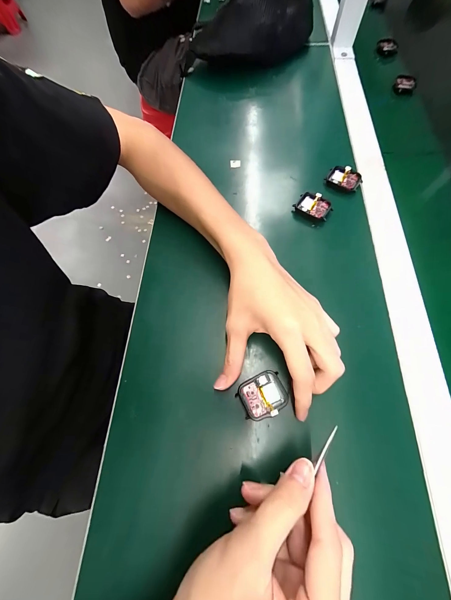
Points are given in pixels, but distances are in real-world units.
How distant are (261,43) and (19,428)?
2.561ft

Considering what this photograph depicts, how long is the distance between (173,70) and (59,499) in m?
1.068

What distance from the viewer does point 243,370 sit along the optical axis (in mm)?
261

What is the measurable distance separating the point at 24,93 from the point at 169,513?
1.429 feet

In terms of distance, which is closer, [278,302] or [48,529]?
[278,302]

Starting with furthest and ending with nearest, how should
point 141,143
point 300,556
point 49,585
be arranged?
1. point 49,585
2. point 141,143
3. point 300,556

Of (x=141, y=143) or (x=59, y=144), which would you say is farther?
(x=141, y=143)

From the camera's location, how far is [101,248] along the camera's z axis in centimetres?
123.5

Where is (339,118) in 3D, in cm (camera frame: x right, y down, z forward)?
(27.8, -44.6, 56.4)

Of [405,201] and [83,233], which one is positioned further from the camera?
[83,233]

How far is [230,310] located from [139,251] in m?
1.112

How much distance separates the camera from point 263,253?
0.251m

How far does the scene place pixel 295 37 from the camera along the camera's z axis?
45.8 cm

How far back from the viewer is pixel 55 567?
3.104 ft

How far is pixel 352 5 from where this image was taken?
397mm

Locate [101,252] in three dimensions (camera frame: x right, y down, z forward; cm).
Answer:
(-63.9, -24.8, 123.0)

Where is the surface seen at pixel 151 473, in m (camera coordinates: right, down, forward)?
(-0.085, 0.200, 0.283)

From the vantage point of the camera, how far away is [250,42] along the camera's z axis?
451mm

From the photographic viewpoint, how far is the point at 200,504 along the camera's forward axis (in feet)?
0.872

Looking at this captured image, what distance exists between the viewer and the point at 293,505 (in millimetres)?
164

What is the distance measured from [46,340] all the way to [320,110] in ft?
2.354

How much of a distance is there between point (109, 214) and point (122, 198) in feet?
0.376

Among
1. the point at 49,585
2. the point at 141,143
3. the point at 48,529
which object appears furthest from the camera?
the point at 48,529
